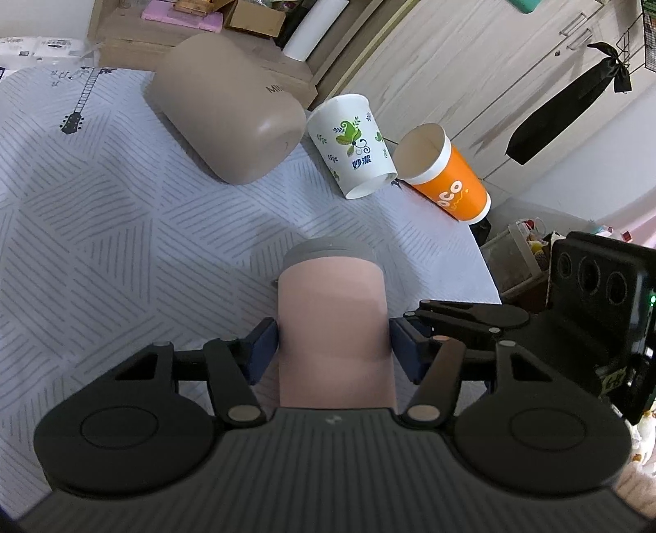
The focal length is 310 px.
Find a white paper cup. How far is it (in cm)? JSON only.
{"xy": [342, 128], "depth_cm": 24.6}
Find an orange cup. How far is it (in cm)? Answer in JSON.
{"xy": [427, 160], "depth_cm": 31.8}
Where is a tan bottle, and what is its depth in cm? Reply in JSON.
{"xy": [222, 101], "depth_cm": 16.2}
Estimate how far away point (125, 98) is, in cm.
18.6
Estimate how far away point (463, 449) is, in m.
0.04
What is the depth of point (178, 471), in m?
0.04
